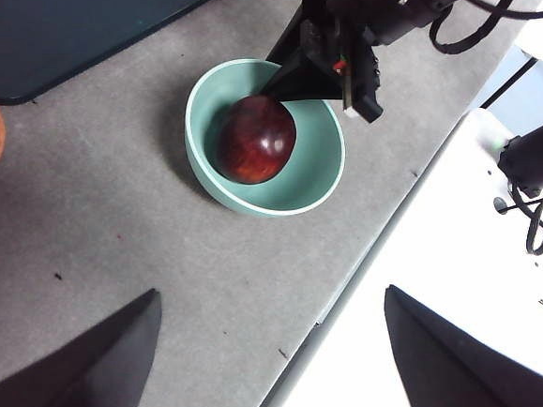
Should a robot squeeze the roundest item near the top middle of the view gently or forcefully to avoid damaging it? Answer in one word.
Gently
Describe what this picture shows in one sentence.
A round, dark red fruit sits in a teal bowl on a grey surface, with a black robotic arm reaching in from the top and a dark tray at the upper left.
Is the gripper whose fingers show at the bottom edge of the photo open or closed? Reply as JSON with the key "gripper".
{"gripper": "open"}
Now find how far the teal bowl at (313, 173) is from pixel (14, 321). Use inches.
It comes to 8.5 inches.
